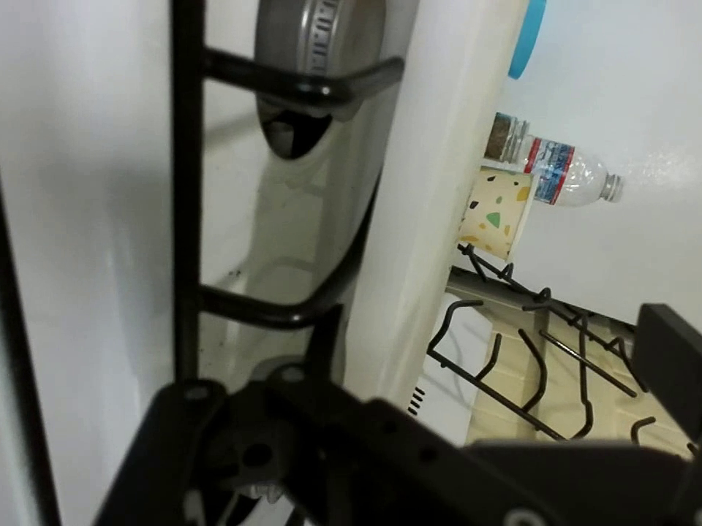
Prompt: Of the burner at pixel (x=320, y=44) and pixel (x=572, y=63), which is a longer way from the camera?
Response: Pixel (x=572, y=63)

Prompt: Is pixel (x=369, y=43) or is pixel (x=470, y=41) the farther one from the camera?
Response: Pixel (x=369, y=43)

Prompt: What is the depth value of pixel (x=257, y=294)?
Response: 23.3 centimetres

